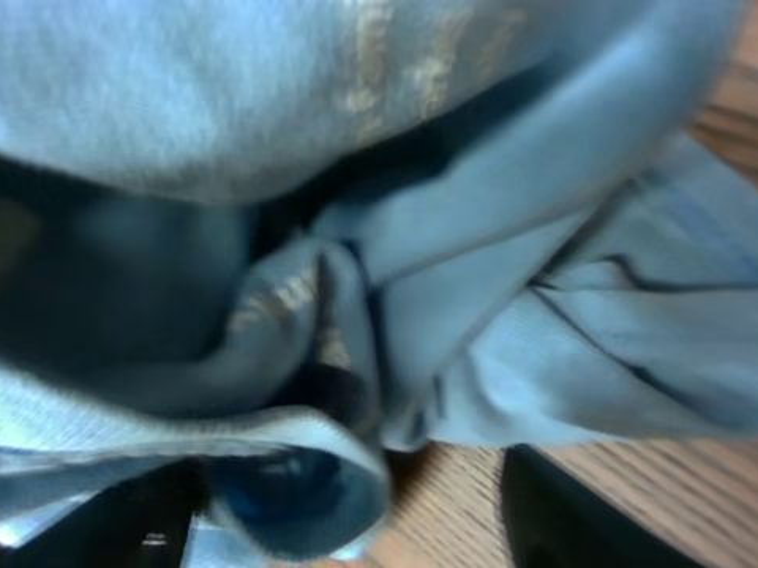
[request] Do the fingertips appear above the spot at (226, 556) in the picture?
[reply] yes
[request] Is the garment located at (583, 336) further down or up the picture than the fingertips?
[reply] up
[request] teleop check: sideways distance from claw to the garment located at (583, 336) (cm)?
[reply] 4.6 centimeters right
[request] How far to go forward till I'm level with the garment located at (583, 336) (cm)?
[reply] 1.5 centimeters
